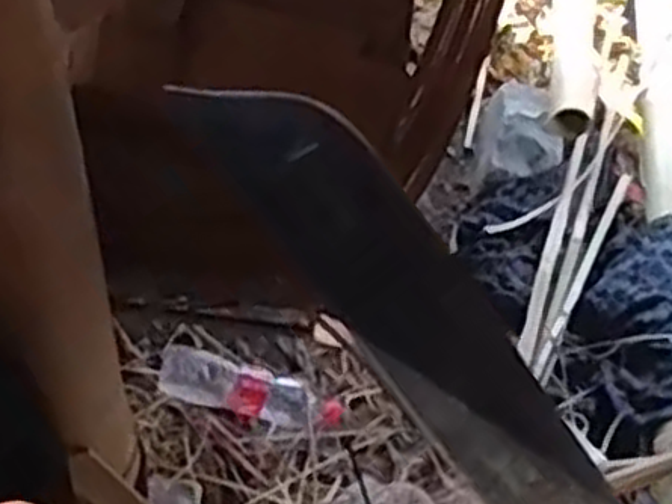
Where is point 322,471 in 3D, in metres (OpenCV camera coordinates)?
(-0.017, 0.261, 1.255)

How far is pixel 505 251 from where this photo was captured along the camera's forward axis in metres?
1.414

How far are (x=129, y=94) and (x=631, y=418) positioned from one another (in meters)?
0.992

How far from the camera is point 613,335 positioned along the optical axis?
134.4 cm

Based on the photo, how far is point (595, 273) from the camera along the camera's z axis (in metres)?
1.425

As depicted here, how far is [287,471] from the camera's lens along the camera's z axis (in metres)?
1.249

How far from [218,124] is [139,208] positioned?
0.210ft

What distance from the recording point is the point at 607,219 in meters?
1.488

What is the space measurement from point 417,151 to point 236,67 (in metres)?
0.397

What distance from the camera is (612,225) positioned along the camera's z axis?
58.41 inches

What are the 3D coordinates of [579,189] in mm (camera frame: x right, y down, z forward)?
(353, -93, 1485)

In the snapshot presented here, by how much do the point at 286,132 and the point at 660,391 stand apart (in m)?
0.932

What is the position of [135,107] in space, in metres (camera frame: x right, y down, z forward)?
(-0.095, -0.069, 0.478)

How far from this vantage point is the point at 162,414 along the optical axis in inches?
49.14

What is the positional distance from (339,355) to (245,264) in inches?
32.50

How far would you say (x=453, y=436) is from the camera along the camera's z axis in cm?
28.0

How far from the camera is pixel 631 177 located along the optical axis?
5.002 ft
